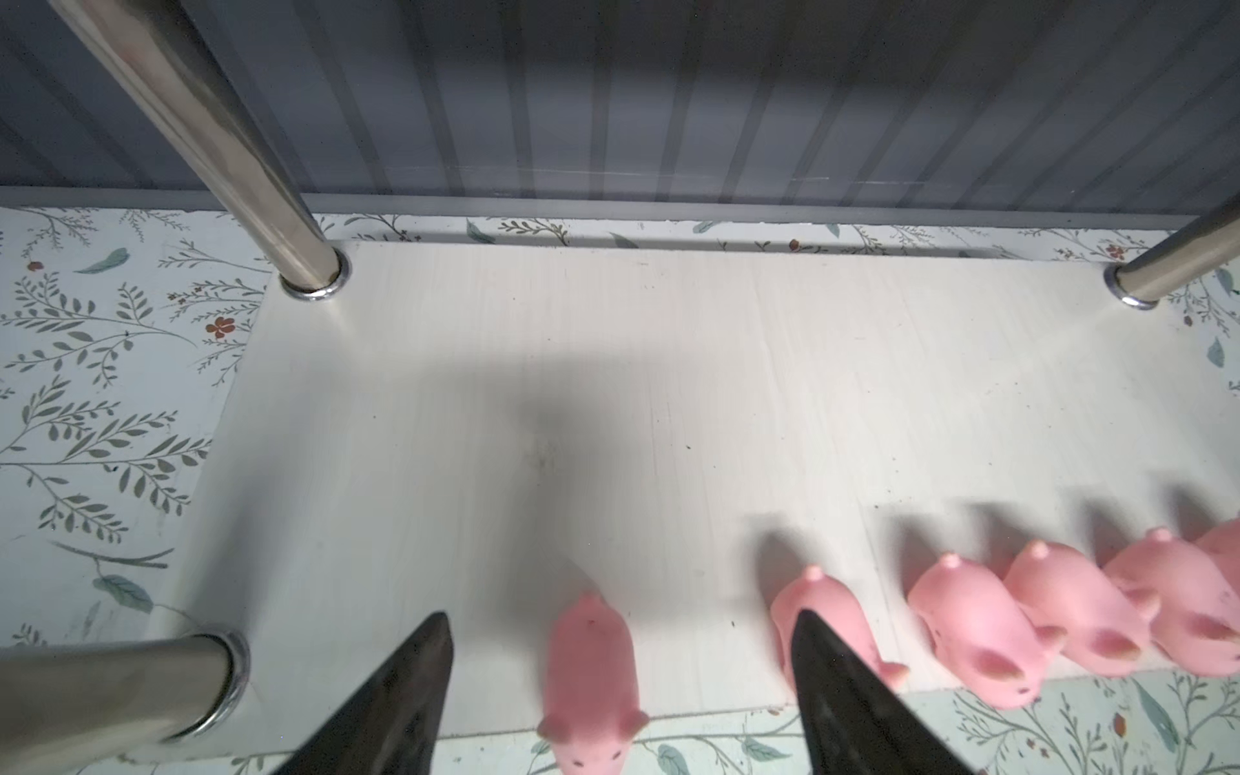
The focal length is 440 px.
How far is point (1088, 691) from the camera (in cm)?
22.8
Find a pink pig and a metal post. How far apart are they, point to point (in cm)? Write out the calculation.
Pink pig: pixel (591, 724), depth ≈ 12.8 cm
Metal post: pixel (139, 36), depth ≈ 11.9 cm
Difference across the image ≈ 22.0 cm
Depth difference = 12.8 - 11.9 = 0.9 cm
Straight-line distance = √(difference across the image² + depth difference²) = √(22.0² + 0.9²) = 22.0 cm
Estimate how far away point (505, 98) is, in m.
0.296
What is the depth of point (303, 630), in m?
0.151
